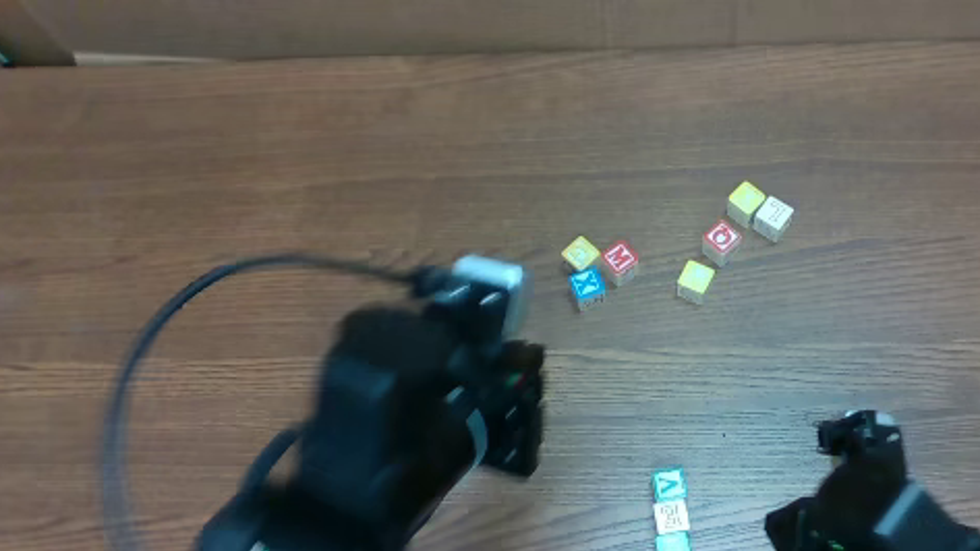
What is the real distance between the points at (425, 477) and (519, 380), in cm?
8.8
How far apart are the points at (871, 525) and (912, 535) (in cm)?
2.2
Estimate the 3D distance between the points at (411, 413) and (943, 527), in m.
0.28
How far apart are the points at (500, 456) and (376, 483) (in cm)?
13.4
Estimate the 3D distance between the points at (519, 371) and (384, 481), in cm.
13.5
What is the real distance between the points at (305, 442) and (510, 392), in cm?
13.5
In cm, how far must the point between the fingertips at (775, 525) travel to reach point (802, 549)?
10.8
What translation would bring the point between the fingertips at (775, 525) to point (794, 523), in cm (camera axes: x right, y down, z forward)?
-0.4, -1.9, -10.8
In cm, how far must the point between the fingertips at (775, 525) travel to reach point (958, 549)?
22.8
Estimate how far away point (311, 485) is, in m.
0.48
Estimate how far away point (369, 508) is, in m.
0.47
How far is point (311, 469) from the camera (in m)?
0.47
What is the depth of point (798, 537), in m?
0.61
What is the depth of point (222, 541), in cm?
43.3
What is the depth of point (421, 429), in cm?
47.8
